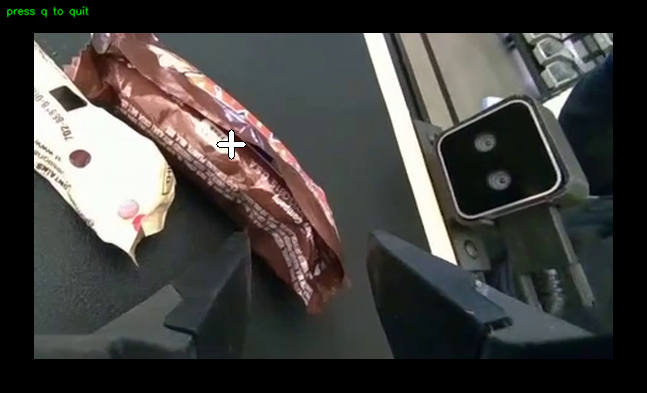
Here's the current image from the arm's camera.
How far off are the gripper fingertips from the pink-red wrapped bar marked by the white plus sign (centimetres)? 4
